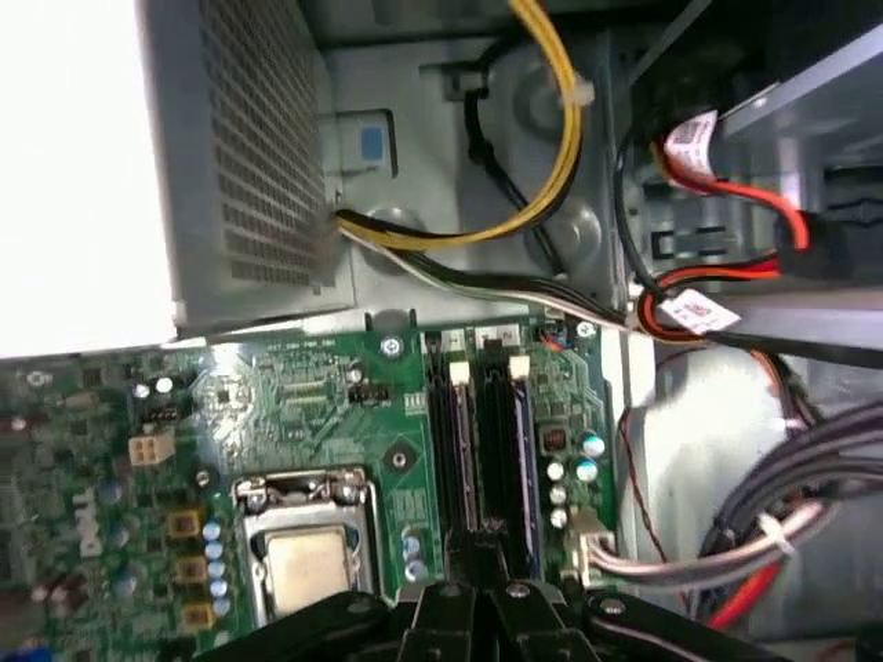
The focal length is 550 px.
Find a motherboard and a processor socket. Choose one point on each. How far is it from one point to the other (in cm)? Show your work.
Motherboard: at (195, 493), depth ≈ 20.8 cm
Processor socket: at (311, 537), depth ≈ 20.5 cm
Difference across the image ≈ 4.8 cm
Depth difference = 20.8 - 20.5 = 0.3 cm
Straight-line distance = √(difference across the image² + depth difference²) = √(4.8² + 0.3²) = 4.8 cm
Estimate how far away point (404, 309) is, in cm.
21.5
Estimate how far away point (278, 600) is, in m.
0.21
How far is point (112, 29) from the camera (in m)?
0.06
